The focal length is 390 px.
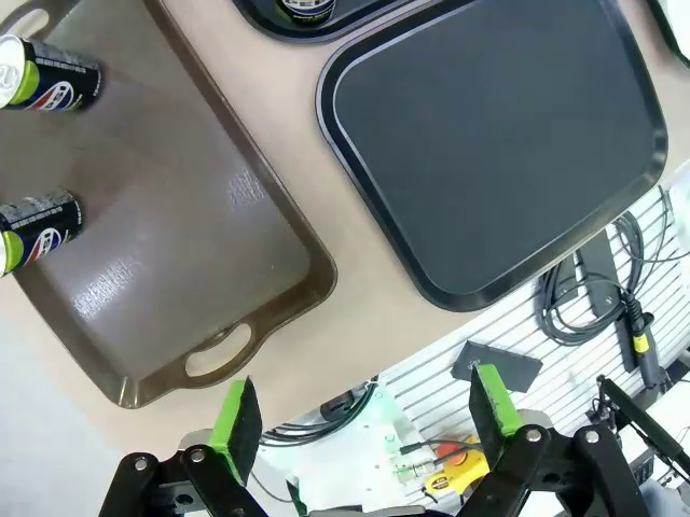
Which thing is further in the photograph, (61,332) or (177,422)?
(177,422)

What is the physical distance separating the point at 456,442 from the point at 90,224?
24.04 inches

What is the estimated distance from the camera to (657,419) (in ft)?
2.159

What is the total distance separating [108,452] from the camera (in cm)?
40.5

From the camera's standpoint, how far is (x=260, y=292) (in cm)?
34.4

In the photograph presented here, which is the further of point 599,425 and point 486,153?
point 486,153

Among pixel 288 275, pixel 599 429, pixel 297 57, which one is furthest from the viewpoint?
pixel 288 275

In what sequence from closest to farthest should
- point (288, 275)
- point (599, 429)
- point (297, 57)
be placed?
point (599, 429), point (297, 57), point (288, 275)

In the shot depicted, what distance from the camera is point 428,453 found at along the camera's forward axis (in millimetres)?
598

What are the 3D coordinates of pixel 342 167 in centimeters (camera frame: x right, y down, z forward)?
(-0.9, -9.2, 31.5)

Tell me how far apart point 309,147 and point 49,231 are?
227 mm

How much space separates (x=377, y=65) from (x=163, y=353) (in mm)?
336

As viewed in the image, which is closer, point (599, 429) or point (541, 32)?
point (599, 429)

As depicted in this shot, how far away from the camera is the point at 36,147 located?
268mm

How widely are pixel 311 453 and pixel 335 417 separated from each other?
0.090m

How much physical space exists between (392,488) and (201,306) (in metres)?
0.365

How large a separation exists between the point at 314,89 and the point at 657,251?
64.8cm

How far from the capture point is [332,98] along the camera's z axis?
0.293m

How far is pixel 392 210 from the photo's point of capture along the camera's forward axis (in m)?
0.331

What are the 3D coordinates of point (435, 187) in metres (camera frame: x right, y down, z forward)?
(0.072, -0.079, 0.328)

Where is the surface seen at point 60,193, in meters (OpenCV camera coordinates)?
(-0.260, -0.076, 0.273)

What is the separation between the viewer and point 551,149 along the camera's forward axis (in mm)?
325

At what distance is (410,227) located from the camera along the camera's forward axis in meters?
0.339
